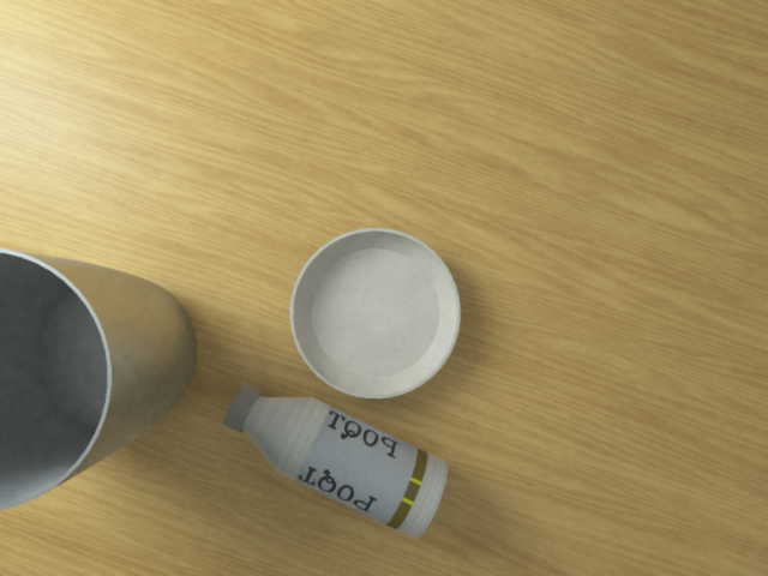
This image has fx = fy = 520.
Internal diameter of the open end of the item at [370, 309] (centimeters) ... 11.7 centimeters
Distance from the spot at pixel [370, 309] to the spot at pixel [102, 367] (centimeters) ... 20.1 centimeters
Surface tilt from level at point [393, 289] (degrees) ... 0°
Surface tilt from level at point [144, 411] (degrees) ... 88°
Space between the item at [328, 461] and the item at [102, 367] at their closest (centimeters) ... 3.7 centimeters
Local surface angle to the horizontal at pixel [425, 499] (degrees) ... 13°
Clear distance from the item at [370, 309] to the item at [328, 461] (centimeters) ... 1.2 centimeters
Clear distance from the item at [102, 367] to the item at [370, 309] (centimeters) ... 7.2 centimeters
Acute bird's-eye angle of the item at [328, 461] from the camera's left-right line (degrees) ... 26°
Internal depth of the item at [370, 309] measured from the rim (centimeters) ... 1.5 centimeters
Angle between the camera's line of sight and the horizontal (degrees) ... 88°
